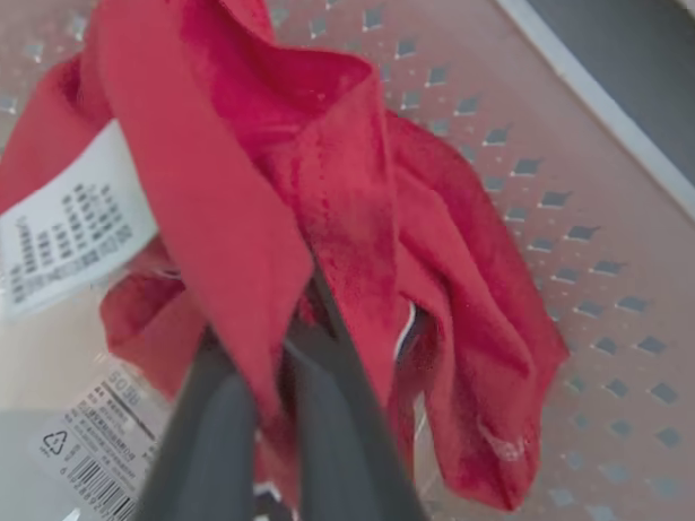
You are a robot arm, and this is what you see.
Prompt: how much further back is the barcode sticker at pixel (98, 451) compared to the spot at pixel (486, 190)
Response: Roughly 4.5 centimeters.

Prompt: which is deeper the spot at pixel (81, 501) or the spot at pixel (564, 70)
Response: The spot at pixel (81, 501).

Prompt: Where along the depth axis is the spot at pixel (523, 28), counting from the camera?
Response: Roughly 12.8 centimeters.

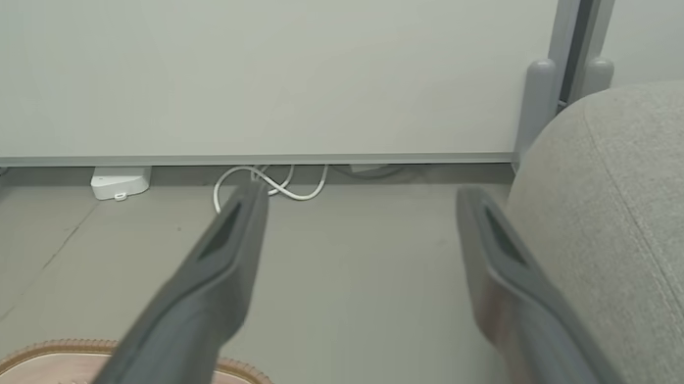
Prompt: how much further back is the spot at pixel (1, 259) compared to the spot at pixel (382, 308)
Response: Roughly 13.0 centimeters.

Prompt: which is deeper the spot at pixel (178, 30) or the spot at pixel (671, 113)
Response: The spot at pixel (178, 30).

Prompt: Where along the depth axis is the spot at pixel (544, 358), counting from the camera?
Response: Roughly 6.5 centimeters.

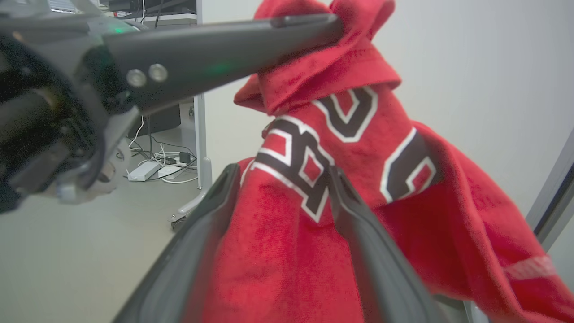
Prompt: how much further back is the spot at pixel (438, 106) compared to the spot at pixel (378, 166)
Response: Roughly 39.2 centimeters.

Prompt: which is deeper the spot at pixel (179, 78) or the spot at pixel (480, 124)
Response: The spot at pixel (480, 124).

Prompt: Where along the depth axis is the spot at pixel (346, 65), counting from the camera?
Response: Roughly 8.1 centimeters.

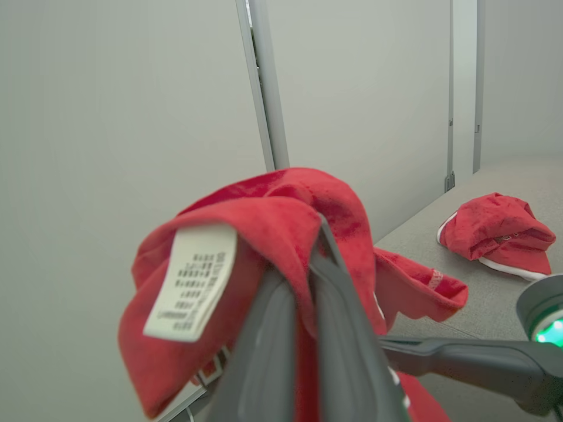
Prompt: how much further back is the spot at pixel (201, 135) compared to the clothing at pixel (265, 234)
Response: Roughly 52.5 centimeters.

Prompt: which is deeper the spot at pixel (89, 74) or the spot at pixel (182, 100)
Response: The spot at pixel (182, 100).

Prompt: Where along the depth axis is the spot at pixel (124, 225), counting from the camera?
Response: Roughly 54.0 centimeters.

